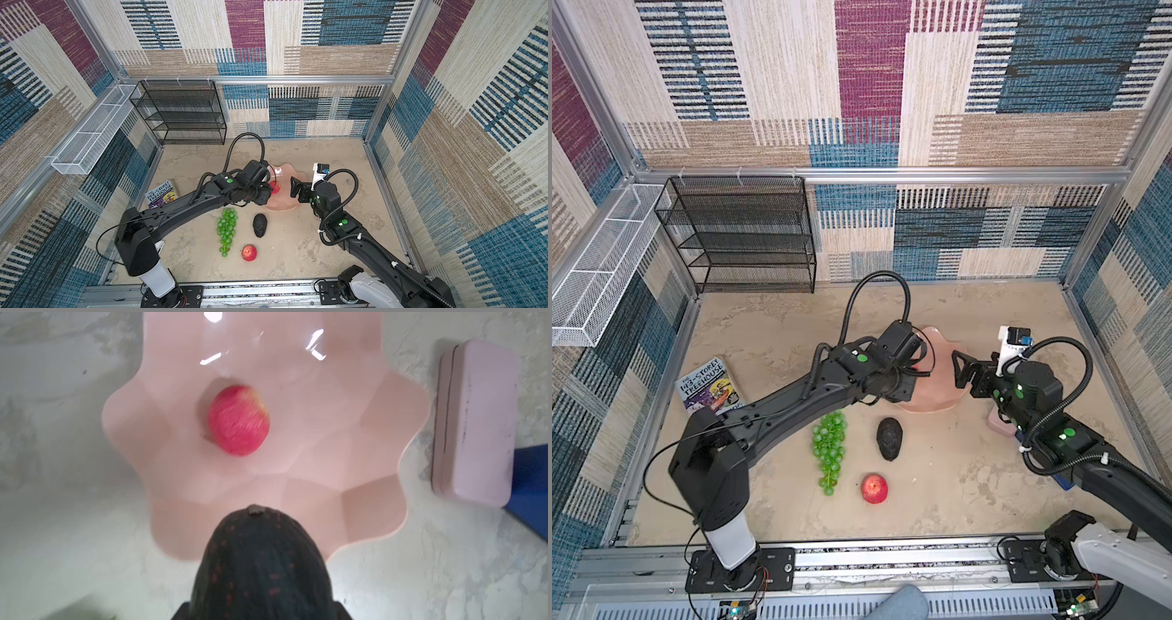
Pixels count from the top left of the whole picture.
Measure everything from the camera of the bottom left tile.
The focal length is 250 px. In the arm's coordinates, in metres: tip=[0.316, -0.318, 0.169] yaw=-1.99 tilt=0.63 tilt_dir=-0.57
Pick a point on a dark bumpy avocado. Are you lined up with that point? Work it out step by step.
Dark bumpy avocado: at (256, 565)
Going straight down, the gripper lands at: (258, 618)
Offset right in the image ≈ -0.003 m
Offset up in the image ≈ 0.023 m
Image right, in the arm's axes = (cos(yaw), sin(yaw)) = (cos(-1.99), sin(-1.99)) = (-0.407, -0.913)
Image up, in the arm's axes = (-sin(yaw), cos(yaw)) = (0.913, -0.407)
Move = offset right · image right + offset up · image up = -0.003 · (-0.407, -0.913) + 0.023 · (0.913, -0.407) = (0.022, -0.007) m
Target = tip + move = (0.316, -0.318) + (0.022, -0.007) = (0.338, -0.325) m
Distance to move = √(0.022² + (-0.007)²) = 0.023 m
Lined up (within 0.02 m)? 0.023 ≥ 0.02, so no
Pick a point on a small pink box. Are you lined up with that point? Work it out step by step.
Small pink box: at (475, 423)
Going straight down, the gripper lands at: (258, 618)
Offset right in the image ≈ 0.236 m
Offset up in the image ≈ 0.124 m
Image right, in the arm's axes = (cos(yaw), sin(yaw)) = (cos(-1.99), sin(-1.99)) = (-0.407, -0.913)
Image up, in the arm's axes = (-sin(yaw), cos(yaw)) = (0.913, -0.407)
Move = offset right · image right + offset up · image up = 0.236 · (-0.407, -0.913) + 0.124 · (0.913, -0.407) = (0.017, -0.266) m
Target = tip + move = (0.316, -0.318) + (0.017, -0.266) = (0.333, -0.584) m
Distance to move = √(0.017² + (-0.266)²) = 0.267 m
Lined up (within 0.02 m)? 0.267 ≥ 0.02, so no
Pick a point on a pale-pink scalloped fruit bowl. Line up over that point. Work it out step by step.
Pale-pink scalloped fruit bowl: at (352, 423)
Going straight down, the gripper lands at: (258, 618)
Offset right in the image ≈ 0.108 m
Offset up in the image ≈ 0.123 m
Image right, in the arm's axes = (cos(yaw), sin(yaw)) = (cos(-1.99), sin(-1.99)) = (-0.407, -0.913)
Image up, in the arm's axes = (-sin(yaw), cos(yaw)) = (0.913, -0.407)
Move = offset right · image right + offset up · image up = 0.108 · (-0.407, -0.913) + 0.123 · (0.913, -0.407) = (0.068, -0.149) m
Target = tip + move = (0.316, -0.318) + (0.068, -0.149) = (0.384, -0.467) m
Distance to move = √(0.068² + (-0.149)²) = 0.164 m
Lined up to begin with (within 0.02 m)? 0.164 ≥ 0.02, so no
